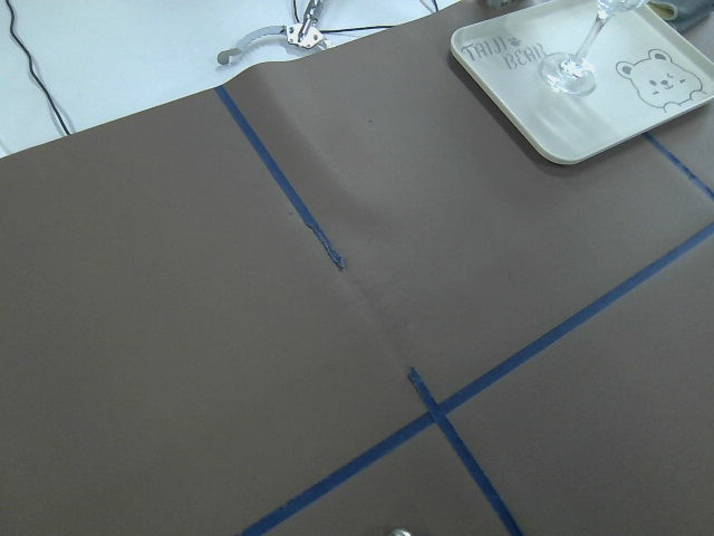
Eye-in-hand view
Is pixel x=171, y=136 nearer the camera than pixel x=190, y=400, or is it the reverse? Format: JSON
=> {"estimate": "pixel x=190, y=400"}
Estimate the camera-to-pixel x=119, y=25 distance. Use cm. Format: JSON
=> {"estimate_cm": 63}
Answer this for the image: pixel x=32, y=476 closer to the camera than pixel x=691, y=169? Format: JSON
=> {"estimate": true}
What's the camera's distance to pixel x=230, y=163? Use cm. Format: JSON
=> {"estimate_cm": 50}
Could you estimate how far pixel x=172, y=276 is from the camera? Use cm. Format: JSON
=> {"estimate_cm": 44}
